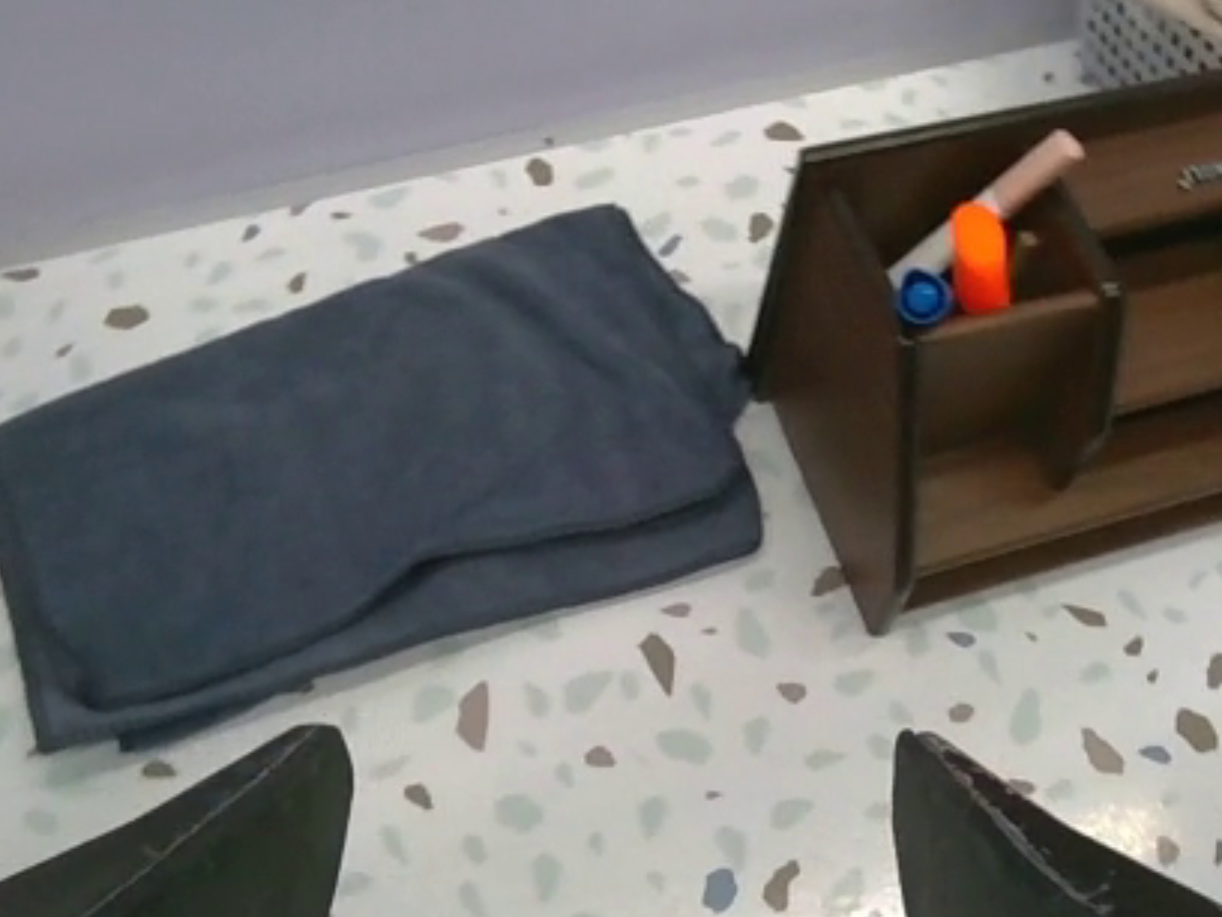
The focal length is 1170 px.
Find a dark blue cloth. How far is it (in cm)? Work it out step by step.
Pixel: (477, 442)
Endpoints: (6, 585), (738, 360)
Span in the image = sqrt((738 - 6)**2 + (585 - 360)**2) = 766 px
Real span ~ 31.0 cm
Distance = focal length * real span / span in the image = 1170 * 31.0 / 766 = 47.3 cm
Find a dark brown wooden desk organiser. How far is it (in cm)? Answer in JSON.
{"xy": [1145, 400], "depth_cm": 42.5}
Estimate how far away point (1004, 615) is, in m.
0.475
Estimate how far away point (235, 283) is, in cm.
54.2
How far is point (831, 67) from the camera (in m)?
0.636
